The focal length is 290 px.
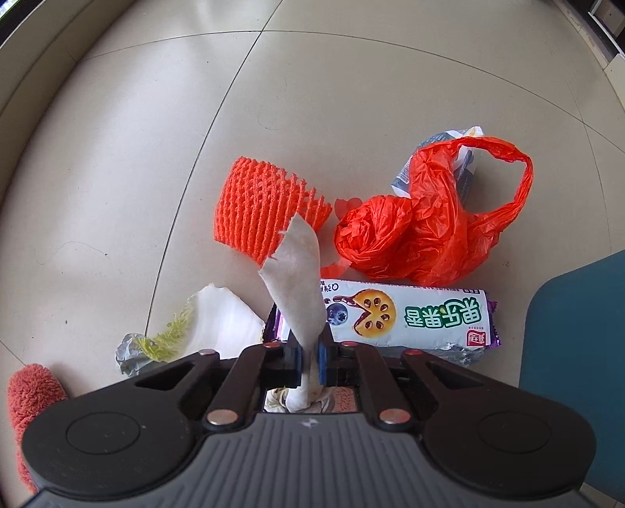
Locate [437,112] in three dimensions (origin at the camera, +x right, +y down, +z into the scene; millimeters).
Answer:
(150, -171, 303)

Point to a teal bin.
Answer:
(578, 351)

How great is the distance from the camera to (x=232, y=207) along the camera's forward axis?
0.228m

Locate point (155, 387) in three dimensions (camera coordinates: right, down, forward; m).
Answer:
(-0.046, 0.039, 0.070)

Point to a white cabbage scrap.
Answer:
[222,316]

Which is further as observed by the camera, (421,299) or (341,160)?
(341,160)

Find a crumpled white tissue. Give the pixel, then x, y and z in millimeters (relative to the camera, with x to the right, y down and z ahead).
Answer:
[298, 285], at (-5, 12, 112)

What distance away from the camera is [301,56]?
0.329 meters

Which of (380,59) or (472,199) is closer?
(472,199)

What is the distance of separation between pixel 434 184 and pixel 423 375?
17.8 centimetres

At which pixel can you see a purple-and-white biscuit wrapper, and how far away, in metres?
(410, 319), 0.198 metres

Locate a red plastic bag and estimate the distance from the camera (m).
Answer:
(421,233), 0.220 m

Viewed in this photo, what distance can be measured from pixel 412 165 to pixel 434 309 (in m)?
0.125

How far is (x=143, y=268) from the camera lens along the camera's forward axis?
0.265m

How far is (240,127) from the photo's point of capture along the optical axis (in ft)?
0.985

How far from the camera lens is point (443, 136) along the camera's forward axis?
0.262 metres

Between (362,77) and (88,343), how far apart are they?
454 millimetres

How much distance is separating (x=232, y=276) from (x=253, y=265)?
2.3 cm

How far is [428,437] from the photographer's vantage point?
0.161ft

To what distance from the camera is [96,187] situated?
291mm

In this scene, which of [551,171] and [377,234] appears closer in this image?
[377,234]

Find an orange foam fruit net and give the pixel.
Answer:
[257,210]

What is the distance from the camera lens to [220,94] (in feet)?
1.034
